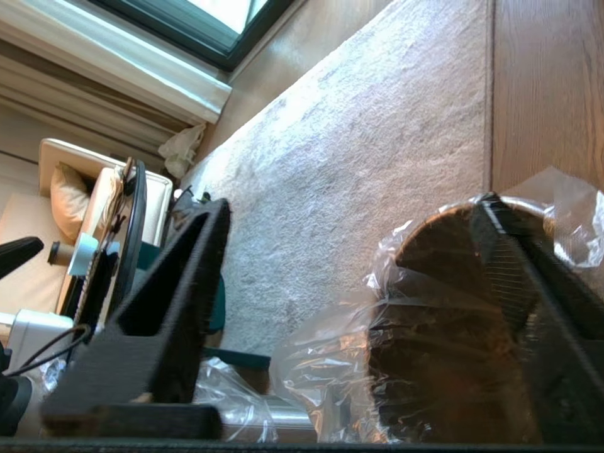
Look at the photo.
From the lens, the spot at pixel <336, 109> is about 1.1m away.
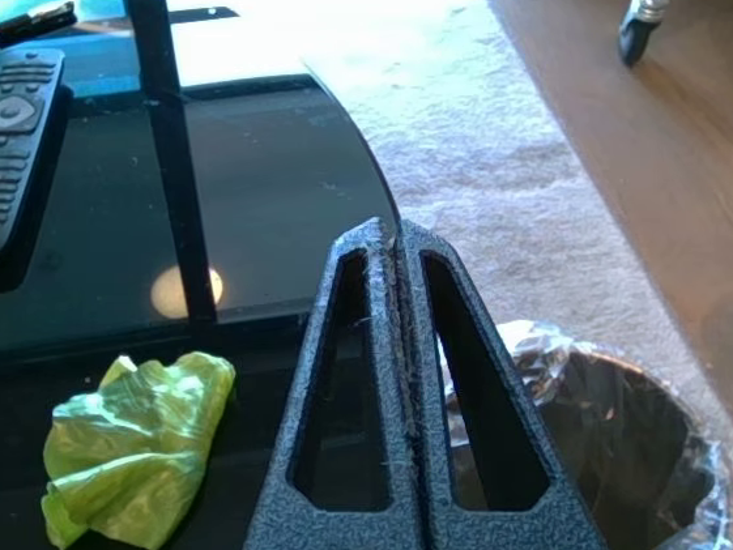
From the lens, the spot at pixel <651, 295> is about 1.1m away.
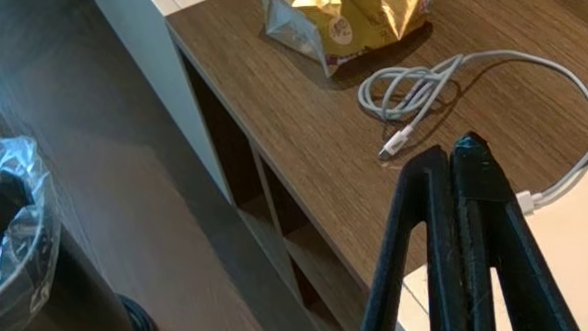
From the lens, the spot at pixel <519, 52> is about 0.5m away.
